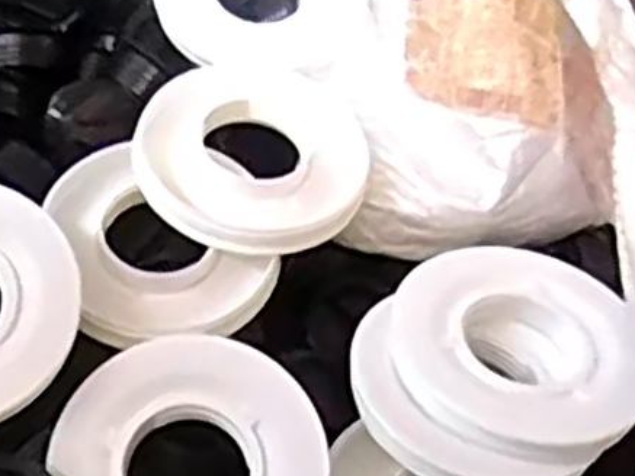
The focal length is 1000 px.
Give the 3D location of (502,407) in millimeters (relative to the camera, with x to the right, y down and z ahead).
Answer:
(87, 81, 486)

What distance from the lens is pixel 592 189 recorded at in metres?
0.639

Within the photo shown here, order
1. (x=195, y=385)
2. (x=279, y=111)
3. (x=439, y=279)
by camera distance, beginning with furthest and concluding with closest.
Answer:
(x=279, y=111)
(x=439, y=279)
(x=195, y=385)

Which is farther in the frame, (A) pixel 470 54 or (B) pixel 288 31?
(B) pixel 288 31

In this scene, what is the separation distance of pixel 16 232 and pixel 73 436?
107 mm

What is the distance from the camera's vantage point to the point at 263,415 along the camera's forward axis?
47.7cm

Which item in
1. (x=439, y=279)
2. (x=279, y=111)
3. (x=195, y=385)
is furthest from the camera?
(x=279, y=111)

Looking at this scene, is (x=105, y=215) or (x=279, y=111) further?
(x=279, y=111)

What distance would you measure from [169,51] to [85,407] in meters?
0.252

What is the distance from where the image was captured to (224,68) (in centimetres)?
60.8

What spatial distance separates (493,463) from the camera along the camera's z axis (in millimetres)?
474

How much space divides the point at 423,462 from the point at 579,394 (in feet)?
0.268

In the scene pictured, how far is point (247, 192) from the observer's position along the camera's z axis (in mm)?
547

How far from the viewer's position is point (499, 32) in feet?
1.833

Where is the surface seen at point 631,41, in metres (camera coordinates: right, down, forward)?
(0.167, -0.105, 0.552)

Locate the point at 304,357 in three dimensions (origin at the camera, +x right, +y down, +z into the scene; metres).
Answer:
(-0.007, 0.065, 0.543)

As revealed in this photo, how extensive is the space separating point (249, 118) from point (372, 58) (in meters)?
0.095

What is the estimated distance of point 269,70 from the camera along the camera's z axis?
1.982 ft

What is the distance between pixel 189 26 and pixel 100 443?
285 millimetres

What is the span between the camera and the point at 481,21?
557 mm

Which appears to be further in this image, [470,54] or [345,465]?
[470,54]

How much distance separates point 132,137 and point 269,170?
80 mm

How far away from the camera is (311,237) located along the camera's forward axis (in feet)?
1.764
